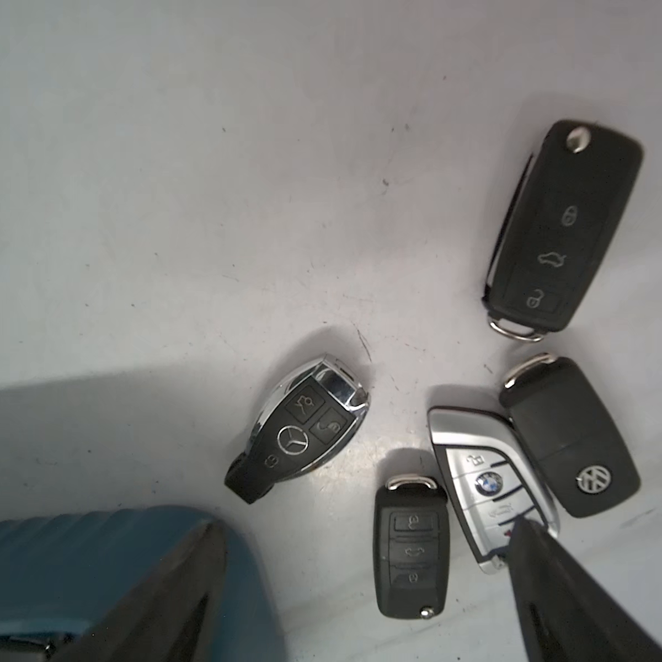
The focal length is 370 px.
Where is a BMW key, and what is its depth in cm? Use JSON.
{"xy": [500, 492], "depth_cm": 15.3}
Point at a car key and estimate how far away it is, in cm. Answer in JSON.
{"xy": [577, 180], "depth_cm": 11.8}
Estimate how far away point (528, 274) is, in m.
0.127
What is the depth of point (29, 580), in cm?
13.6
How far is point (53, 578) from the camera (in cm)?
13.4
